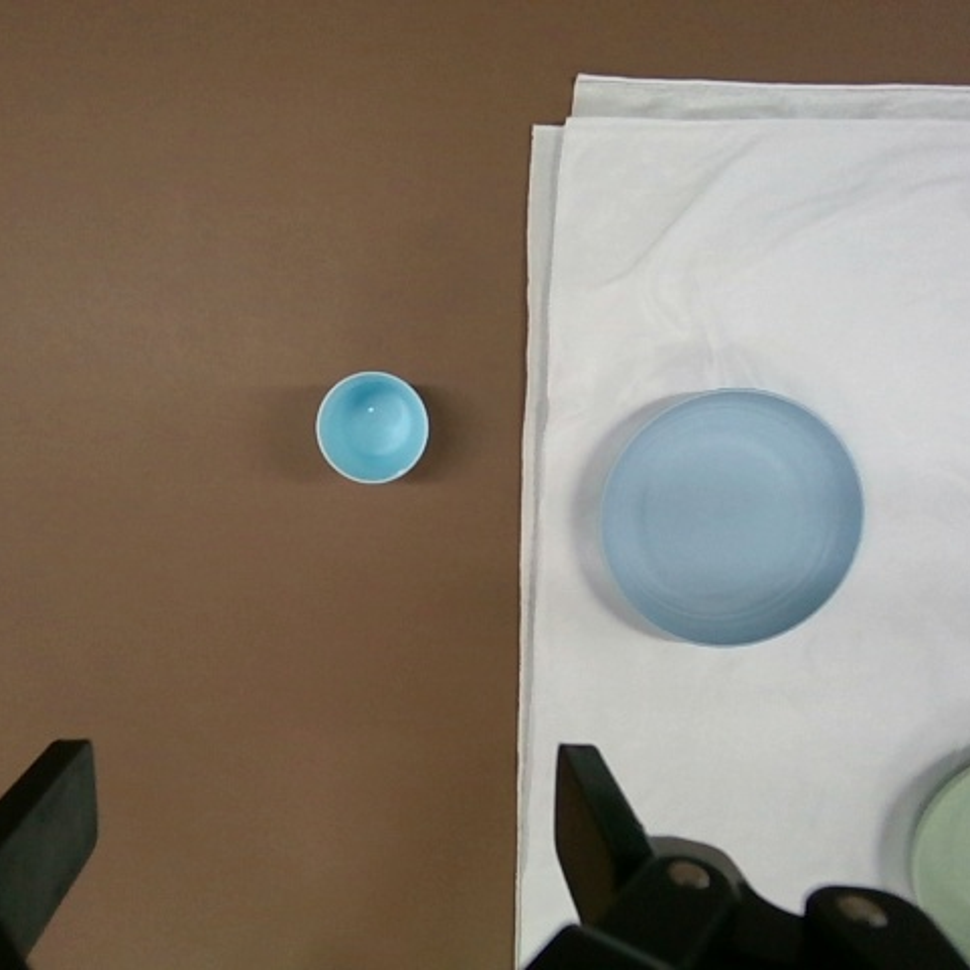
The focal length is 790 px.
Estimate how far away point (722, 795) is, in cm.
63.7
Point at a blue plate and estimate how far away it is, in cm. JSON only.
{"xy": [734, 496], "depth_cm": 60.2}
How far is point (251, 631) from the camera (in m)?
0.64
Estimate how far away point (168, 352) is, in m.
0.62
